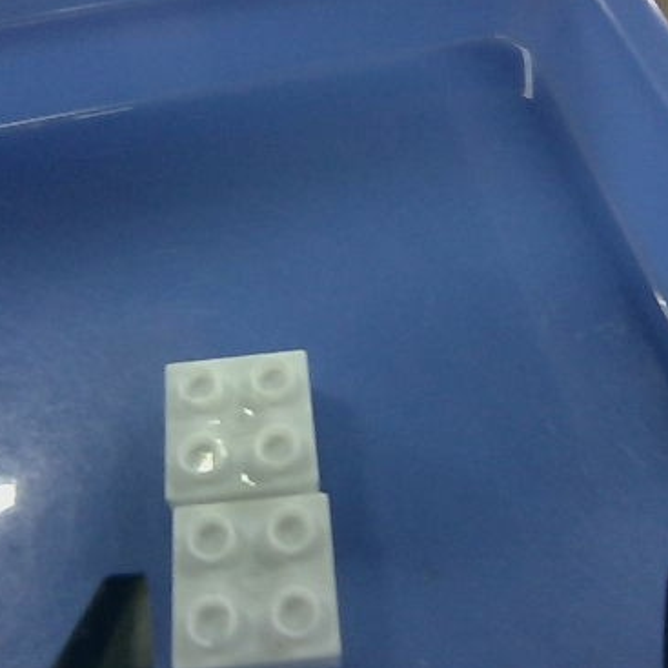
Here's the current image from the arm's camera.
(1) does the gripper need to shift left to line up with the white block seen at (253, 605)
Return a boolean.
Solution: true
